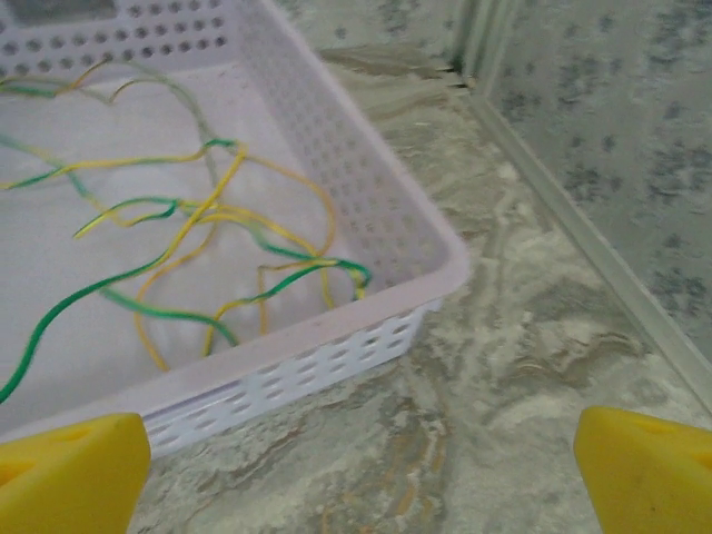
What's the z-distance of the lilac basket at (367, 213) from the camera? Roughly is fine. Reply in plain English. Answer: Maybe 229 millimeters.
Would you say the surface at (126, 218) sits under 500 millimeters away from the camera? Answer: yep
Tell me how far into the scene the surface at (470, 473) sits, measured from the camera. Roughly is fine. Reply in plain English. Answer: The camera is 194 millimeters from the surface at (470, 473).
